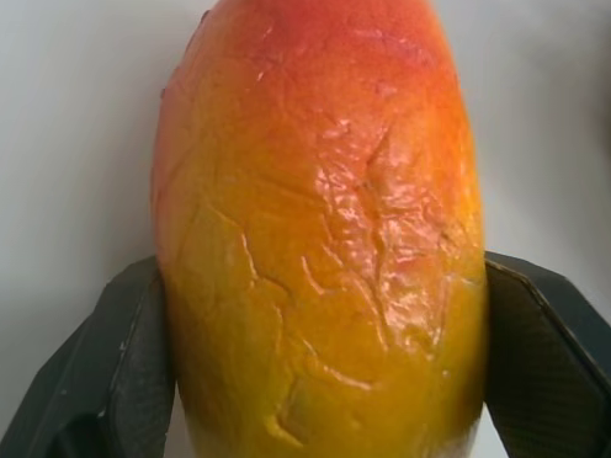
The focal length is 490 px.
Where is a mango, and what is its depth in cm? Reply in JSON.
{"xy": [317, 213], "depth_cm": 6.5}
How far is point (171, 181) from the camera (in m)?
0.074
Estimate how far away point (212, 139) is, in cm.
7.1
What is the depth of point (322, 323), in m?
0.063
